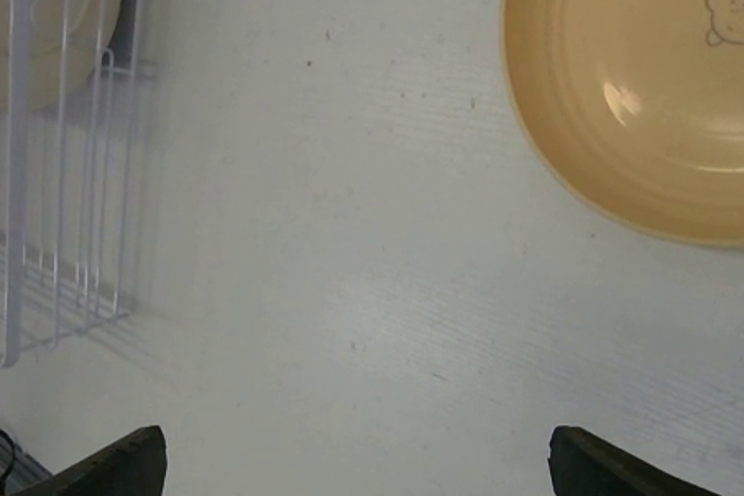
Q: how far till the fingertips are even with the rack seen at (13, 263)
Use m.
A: About 0.239 meters
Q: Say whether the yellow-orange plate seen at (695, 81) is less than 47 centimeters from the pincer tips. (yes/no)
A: Yes
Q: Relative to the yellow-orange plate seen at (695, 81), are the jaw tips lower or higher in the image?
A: Lower
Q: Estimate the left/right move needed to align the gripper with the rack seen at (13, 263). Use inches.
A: Left by 8.9 inches
